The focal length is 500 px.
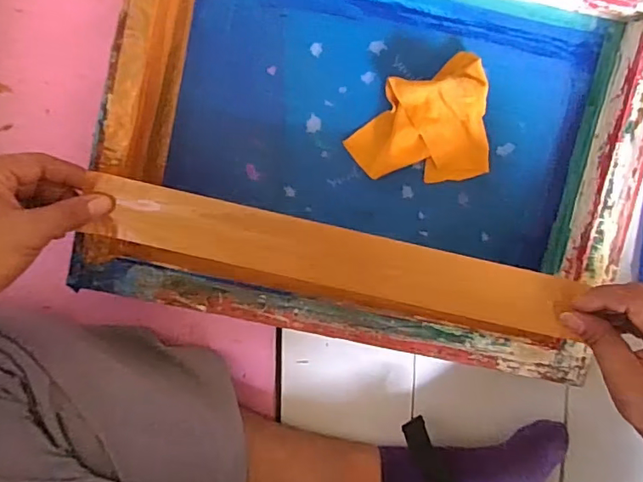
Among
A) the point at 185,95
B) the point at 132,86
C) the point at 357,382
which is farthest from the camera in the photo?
the point at 357,382

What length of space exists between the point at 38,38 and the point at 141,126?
0.129m

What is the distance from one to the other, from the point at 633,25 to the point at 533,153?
0.462 feet

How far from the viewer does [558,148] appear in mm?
471

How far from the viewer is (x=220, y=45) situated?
448 millimetres

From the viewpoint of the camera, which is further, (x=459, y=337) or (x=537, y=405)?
(x=537, y=405)

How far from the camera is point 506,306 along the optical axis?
16.46 inches

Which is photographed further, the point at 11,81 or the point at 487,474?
the point at 487,474

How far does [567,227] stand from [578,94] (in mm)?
128

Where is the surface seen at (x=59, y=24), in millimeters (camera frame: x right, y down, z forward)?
(-238, -198, 446)

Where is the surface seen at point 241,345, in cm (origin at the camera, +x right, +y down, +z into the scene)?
(-7.8, 10.1, 52.1)

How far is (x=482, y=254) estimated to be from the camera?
489 millimetres

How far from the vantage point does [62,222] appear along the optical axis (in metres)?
0.377

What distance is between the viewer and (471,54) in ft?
1.410

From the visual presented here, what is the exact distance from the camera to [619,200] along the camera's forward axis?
0.434 m

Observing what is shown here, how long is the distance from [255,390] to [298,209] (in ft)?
0.614

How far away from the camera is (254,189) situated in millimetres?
480

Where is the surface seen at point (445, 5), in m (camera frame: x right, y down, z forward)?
(0.116, -0.219, 0.439)

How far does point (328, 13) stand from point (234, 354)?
0.344m

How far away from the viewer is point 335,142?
46.7 cm

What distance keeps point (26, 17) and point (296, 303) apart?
1.164 feet

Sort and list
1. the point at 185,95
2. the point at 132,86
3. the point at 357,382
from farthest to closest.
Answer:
1. the point at 357,382
2. the point at 185,95
3. the point at 132,86

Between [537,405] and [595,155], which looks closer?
[595,155]
